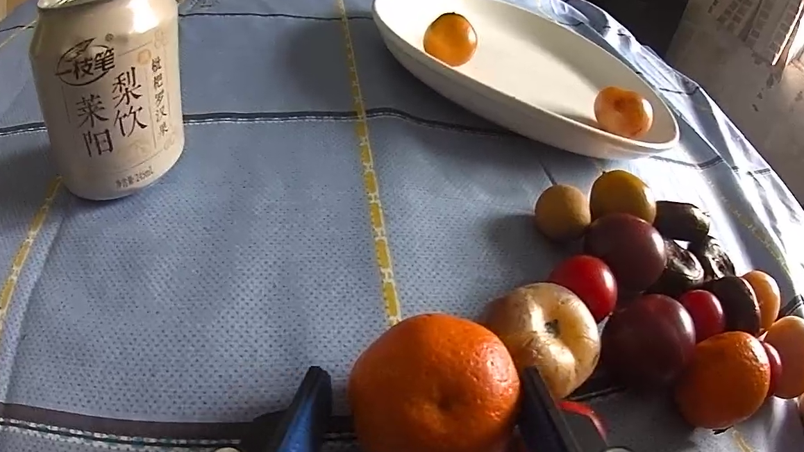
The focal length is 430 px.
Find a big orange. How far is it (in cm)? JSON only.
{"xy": [433, 391], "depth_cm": 9.7}
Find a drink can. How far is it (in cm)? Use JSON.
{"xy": [105, 66], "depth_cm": 10.3}
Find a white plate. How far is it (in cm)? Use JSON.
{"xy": [533, 78], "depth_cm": 32.1}
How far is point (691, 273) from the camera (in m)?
0.186
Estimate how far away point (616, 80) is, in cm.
34.7
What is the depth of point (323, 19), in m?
0.312
